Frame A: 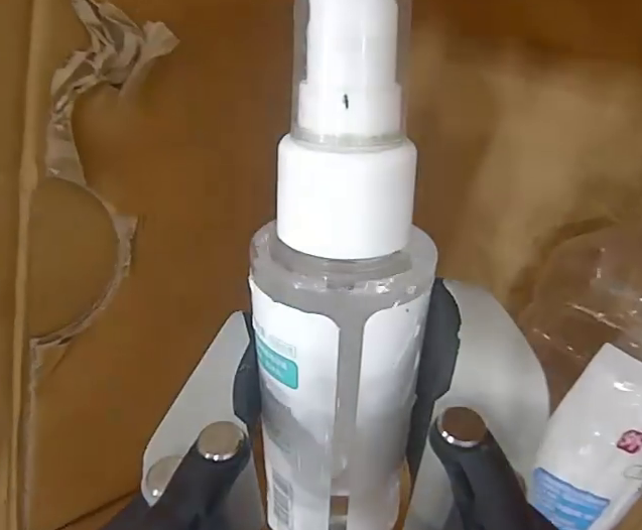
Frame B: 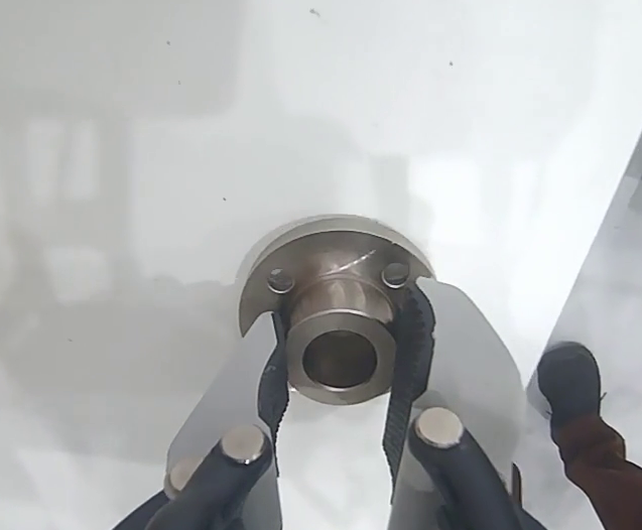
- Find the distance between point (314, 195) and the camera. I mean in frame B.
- 12.5 centimeters.
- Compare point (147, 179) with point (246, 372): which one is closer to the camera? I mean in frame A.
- Point (246, 372).
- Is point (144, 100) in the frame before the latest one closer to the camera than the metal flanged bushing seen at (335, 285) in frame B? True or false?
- False.
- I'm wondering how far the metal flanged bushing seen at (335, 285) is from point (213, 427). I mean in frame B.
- 4.6 centimeters.
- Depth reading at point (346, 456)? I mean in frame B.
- 16.8 centimeters.
